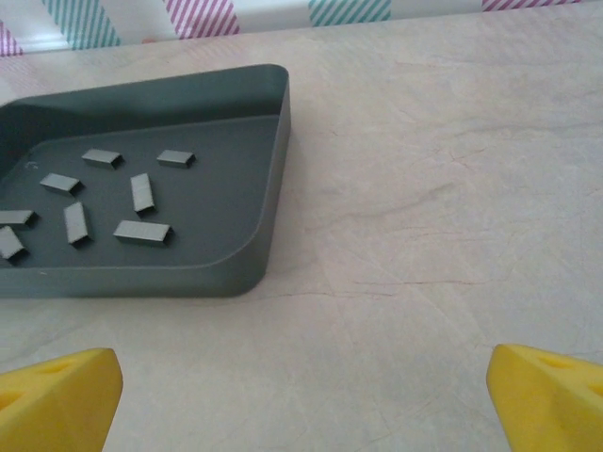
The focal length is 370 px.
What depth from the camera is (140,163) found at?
11.61 inches

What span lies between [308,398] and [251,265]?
6.7 cm

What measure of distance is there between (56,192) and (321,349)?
24.6cm

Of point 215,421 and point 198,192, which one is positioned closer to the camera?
point 215,421

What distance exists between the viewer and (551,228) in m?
0.197

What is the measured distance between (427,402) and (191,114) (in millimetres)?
276

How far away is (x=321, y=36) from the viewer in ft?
1.293

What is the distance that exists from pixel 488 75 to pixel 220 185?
0.756 ft

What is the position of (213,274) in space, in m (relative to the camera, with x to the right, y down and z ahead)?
(-0.040, 0.023, 0.176)

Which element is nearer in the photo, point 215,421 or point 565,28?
point 215,421

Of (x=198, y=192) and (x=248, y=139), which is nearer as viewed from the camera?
(x=198, y=192)

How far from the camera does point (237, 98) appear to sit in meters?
0.302

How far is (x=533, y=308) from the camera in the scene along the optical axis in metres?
0.171

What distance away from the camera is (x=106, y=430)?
0.289 ft

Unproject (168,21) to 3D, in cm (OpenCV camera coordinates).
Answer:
(-16.1, -25.7, 45.7)

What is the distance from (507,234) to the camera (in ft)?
0.652

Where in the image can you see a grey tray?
(280, 169)

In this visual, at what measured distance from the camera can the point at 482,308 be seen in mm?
175
